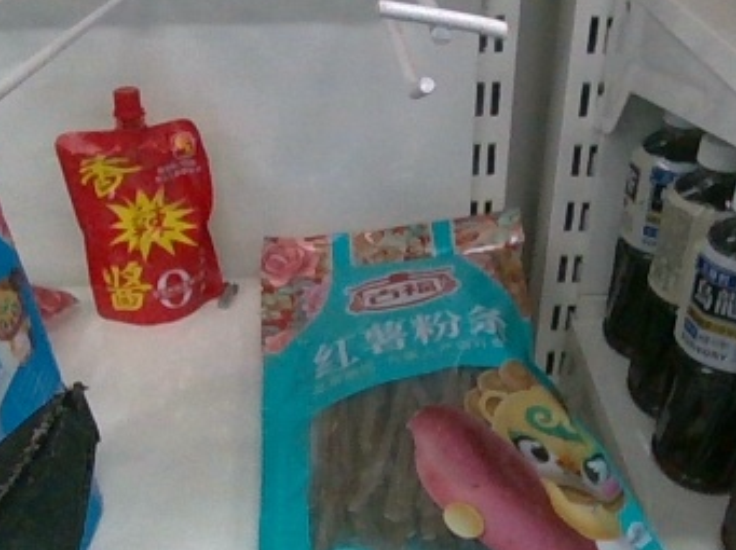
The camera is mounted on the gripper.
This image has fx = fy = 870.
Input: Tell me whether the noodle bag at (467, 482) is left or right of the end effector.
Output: That's right.
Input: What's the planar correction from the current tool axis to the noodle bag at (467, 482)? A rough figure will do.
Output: The gripper should go 4 centimetres to the right and 26 centimetres down.
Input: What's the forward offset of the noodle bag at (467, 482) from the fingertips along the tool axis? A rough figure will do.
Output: 24 centimetres more.
